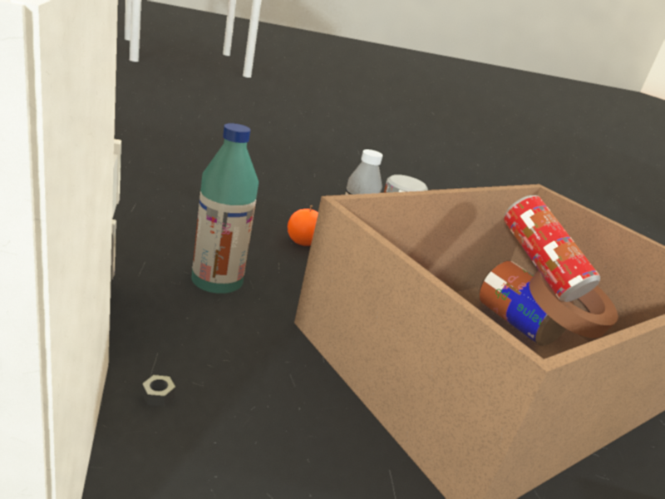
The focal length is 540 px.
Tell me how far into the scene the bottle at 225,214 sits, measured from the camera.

It's 0.634 meters away.

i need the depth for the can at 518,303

Its depth is about 0.719 meters.

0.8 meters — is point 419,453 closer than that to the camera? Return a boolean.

True

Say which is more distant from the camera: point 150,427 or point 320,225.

Point 320,225 is further away.

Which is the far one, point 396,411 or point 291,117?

Looks like point 291,117.

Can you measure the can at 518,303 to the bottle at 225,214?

About 0.400 meters, straight-line.

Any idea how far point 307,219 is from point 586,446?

About 0.472 meters apart.

